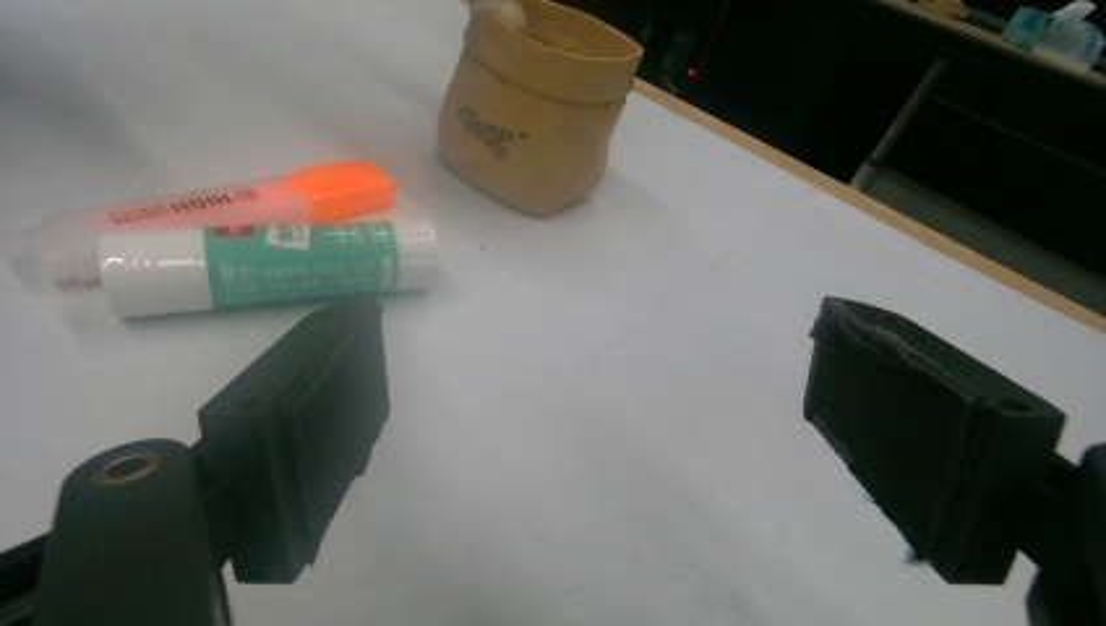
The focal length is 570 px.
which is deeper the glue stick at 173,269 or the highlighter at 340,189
The highlighter is farther.
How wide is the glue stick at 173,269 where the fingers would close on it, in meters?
Somewhere near 0.024 meters.
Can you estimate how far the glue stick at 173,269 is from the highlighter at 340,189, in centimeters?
About 7.8 centimeters, straight-line.
